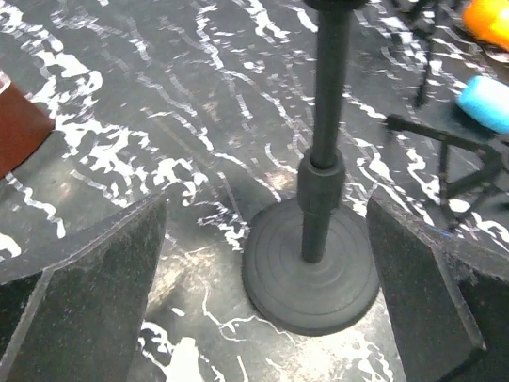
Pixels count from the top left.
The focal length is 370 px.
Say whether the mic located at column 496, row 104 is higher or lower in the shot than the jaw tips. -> higher
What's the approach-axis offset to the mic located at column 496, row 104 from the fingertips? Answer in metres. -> 0.201
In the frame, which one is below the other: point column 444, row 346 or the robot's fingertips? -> point column 444, row 346
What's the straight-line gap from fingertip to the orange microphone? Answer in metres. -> 0.416
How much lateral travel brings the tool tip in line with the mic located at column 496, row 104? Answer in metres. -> 0.232 right
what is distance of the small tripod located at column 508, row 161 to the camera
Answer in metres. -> 0.268
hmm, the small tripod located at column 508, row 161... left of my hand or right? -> right
